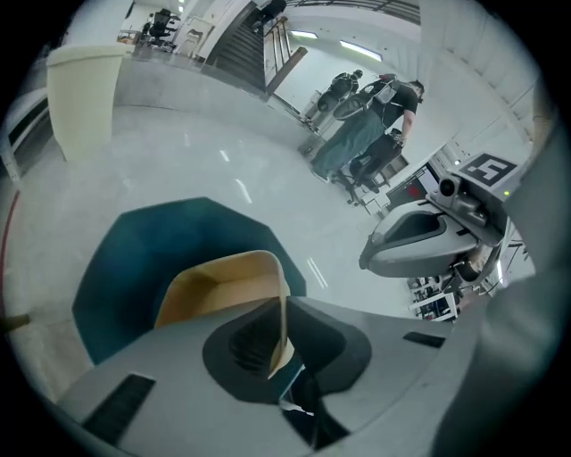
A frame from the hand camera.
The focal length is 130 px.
Would you say the point at (301,229) sits under 200 centimeters away from the camera?
A. Yes
B. No
-> A
Would you say the point at (244,189) sits under 100 centimeters away from the camera?
A. No
B. Yes
-> B
Would you say the point at (232,233) sits under 30 centimeters away from the camera?
A. No
B. Yes
-> B
Would you say the pale glossy floor at pixel (268,162) sits under 52 centimeters away from the camera?
A. Yes
B. No
-> B
Would you say the point at (191,175) sits under 28 centimeters away from the camera?
A. No
B. Yes
-> A
Would you say the point at (246,118) sits under 200 centimeters away from the camera?
A. Yes
B. No
-> A
